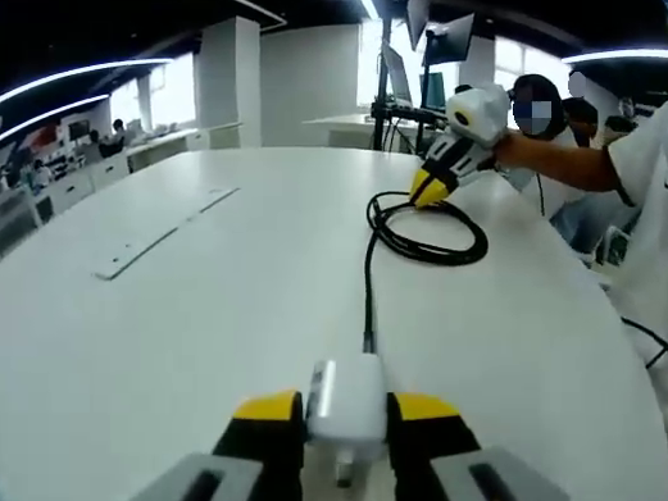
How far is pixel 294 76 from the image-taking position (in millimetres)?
4340

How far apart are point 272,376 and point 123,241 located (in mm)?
321

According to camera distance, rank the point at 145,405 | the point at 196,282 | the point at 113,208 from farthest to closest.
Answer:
the point at 113,208
the point at 196,282
the point at 145,405

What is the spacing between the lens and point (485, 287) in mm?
228

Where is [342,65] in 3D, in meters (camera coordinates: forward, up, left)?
(4.060, 3.352, -0.136)

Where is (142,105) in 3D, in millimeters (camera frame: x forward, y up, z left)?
(4264, 3332, 4281)

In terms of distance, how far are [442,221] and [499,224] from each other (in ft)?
0.331

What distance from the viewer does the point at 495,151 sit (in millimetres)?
303

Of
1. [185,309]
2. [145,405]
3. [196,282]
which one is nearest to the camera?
[145,405]

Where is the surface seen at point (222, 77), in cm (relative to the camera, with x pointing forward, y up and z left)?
(344.1, 282.4, 180.5)

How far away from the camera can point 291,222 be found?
1.112 feet

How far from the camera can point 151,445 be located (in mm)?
98

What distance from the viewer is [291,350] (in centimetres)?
17.1

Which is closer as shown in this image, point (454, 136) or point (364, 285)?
point (364, 285)

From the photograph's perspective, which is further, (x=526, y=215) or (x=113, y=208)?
(x=113, y=208)

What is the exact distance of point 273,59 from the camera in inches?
166.43

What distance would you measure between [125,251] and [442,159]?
0.449 metres

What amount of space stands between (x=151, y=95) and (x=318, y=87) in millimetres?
3708

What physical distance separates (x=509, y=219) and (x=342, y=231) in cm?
28.7

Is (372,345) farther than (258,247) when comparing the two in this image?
No

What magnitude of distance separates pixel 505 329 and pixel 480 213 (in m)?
0.264

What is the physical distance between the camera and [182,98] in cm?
414.4

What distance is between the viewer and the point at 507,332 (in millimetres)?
178
